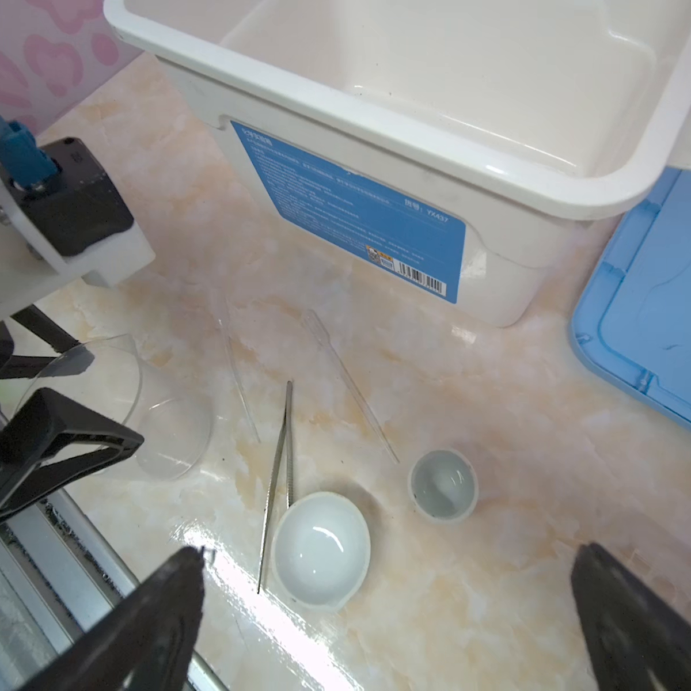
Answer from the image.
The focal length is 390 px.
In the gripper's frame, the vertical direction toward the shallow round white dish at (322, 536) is down.
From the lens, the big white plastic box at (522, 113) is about 14 inches away.
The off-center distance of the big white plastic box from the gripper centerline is 5 inches to the right.
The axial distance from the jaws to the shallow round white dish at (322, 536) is 5 inches.
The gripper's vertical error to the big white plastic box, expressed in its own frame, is 4 inches up.
